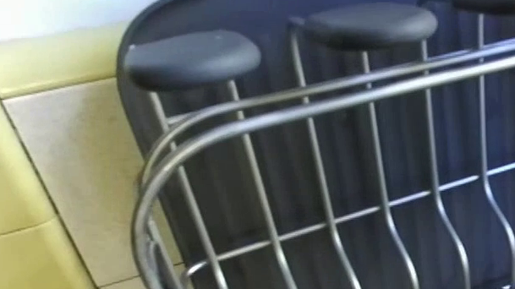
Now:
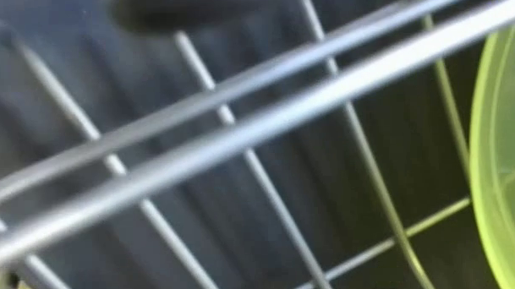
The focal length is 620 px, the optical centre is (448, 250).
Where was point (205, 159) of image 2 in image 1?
[336, 105]
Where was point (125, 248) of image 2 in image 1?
[226, 171]
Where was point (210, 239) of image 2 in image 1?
[275, 177]
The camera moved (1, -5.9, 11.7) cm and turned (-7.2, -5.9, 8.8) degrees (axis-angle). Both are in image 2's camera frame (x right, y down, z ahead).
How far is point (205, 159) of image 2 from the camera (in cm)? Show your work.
Match in image 1: (336, 105)
Lens distortion: small
Corrected for the turn = (336, 105) rotated by (7.2, 5.9, -8.8) degrees = (371, 38)
Disparity in x = 371 - 205 = 166 px
Pixels from centre = 371 - 448 = -77 px
Depth = (focal length × move right - pixels from centre × move ahead) / disparity = (620 × 1 - (-77) × 11.7) / 166 = (620 - (-900.9)) / 166 = 1520.9 / 166 = 9.2 cm
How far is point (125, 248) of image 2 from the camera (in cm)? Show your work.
Match in image 1: (226, 171)
Lens distortion: small
Corrected for the turn = (226, 171) rotated by (7.2, 5.9, -8.8) degrees = (277, 124)
Disparity in x = 277 - 125 = 152 px
Pixels from centre = 277 - 448 = -171 px
Depth = (focal length × move right - pixels from centre × move ahead) / disparity = (620 × 1 - (-171) × 11.7) / 152 = (620 - (-2000.7)) / 152 = 2620.7 / 152 = 17.2 cm
